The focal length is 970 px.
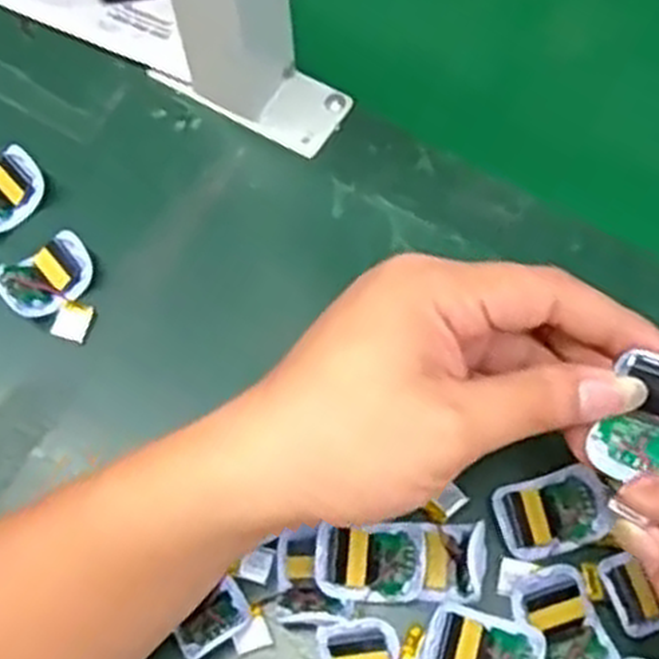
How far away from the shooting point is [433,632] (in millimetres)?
372

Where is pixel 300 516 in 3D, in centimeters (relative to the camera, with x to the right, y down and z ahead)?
(-0.9, 5.9, 30.6)

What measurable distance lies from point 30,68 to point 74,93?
0.029m

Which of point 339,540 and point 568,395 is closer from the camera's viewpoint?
point 568,395

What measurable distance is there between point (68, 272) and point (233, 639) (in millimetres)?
180

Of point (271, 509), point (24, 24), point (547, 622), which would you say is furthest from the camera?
point (24, 24)

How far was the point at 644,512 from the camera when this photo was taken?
0.937 ft

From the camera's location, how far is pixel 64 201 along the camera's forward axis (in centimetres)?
46.4

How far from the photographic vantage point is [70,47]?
1.625ft

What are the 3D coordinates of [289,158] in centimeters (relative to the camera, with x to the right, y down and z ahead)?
(-1.9, -8.1, 46.3)

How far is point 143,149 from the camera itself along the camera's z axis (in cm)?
47.1

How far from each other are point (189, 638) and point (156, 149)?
0.754 ft

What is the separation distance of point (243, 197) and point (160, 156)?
4.8cm

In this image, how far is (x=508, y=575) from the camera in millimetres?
382

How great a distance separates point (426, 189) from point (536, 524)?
0.161 m

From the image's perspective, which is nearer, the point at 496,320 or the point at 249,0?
the point at 496,320

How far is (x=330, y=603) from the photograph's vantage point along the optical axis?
1.232ft

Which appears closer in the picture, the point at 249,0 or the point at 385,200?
the point at 249,0

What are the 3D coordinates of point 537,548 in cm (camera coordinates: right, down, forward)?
(8.1, 8.5, 38.3)

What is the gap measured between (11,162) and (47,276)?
58 mm

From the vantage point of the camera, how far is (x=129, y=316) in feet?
1.441

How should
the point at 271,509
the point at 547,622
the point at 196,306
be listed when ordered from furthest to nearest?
the point at 196,306
the point at 547,622
the point at 271,509

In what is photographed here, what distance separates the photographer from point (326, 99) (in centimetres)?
47.2
